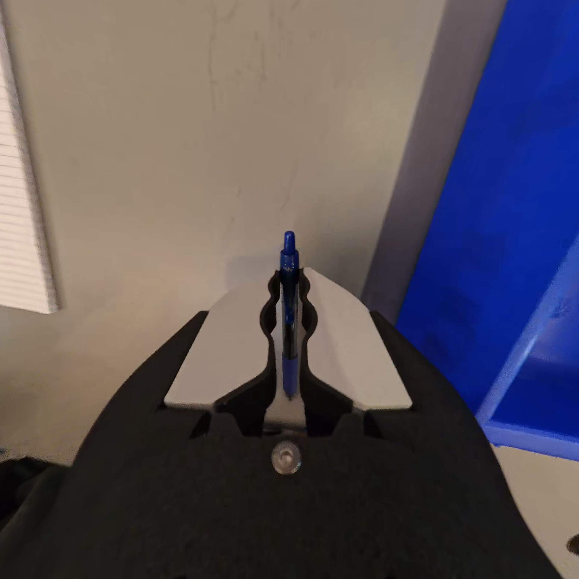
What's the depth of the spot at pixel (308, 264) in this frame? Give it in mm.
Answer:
167
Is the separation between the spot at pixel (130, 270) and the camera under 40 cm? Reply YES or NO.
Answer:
YES
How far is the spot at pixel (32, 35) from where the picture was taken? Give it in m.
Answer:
0.143
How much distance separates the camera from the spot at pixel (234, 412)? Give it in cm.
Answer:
6.7
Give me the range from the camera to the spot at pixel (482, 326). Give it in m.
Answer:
0.078
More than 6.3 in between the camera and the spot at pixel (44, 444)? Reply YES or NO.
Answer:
YES
